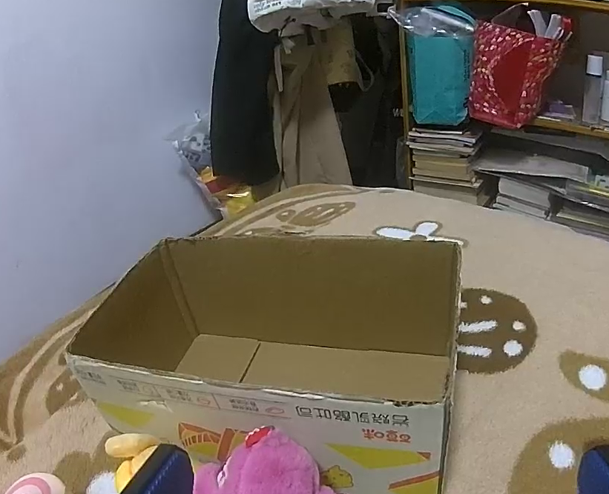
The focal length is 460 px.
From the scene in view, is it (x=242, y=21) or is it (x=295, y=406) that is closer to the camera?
(x=295, y=406)

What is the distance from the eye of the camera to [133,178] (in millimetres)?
1279

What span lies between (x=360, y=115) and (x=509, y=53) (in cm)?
48.5

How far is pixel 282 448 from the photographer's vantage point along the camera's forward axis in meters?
0.208

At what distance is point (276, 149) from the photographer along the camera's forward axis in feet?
4.210

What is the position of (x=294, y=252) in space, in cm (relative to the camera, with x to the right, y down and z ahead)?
(-0.7, 0.4, 34.0)

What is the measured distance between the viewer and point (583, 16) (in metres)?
0.937

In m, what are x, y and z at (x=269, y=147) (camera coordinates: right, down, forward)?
(-0.103, -0.281, 1.267)

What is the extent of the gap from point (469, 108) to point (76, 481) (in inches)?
42.44

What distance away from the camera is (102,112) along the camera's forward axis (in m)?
1.158

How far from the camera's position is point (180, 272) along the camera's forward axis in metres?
0.386

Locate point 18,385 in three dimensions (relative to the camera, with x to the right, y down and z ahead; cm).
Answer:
(-32.8, 13.6, 42.5)

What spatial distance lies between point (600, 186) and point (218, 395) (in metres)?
1.125

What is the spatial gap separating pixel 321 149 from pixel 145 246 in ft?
1.991

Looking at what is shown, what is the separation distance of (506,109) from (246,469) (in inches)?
40.30

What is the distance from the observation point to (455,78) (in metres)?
1.031

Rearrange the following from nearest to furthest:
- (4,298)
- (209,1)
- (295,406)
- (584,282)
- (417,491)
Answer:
(295,406), (417,491), (584,282), (4,298), (209,1)

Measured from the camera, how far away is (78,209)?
46.38 inches

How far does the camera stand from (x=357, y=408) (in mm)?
199

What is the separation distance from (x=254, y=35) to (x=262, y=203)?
0.604 metres

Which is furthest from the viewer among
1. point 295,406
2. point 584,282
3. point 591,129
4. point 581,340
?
point 591,129

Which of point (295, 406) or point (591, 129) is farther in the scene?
point (591, 129)
